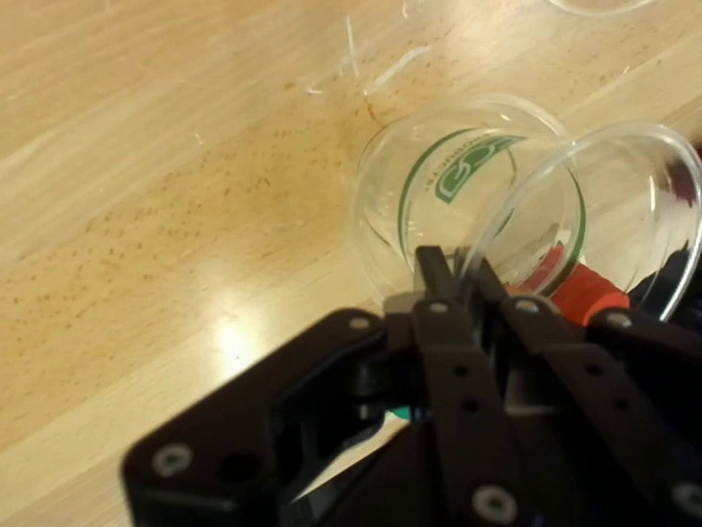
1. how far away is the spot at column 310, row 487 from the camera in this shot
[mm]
108
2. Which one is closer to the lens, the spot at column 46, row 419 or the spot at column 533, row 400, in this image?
spot at column 533, row 400
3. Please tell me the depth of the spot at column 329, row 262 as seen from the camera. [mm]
318
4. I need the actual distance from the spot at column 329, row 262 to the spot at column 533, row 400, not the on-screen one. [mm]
220
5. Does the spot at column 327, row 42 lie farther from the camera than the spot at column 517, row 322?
Yes
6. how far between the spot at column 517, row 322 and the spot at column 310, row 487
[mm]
57
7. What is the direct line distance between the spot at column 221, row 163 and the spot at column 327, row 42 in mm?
83
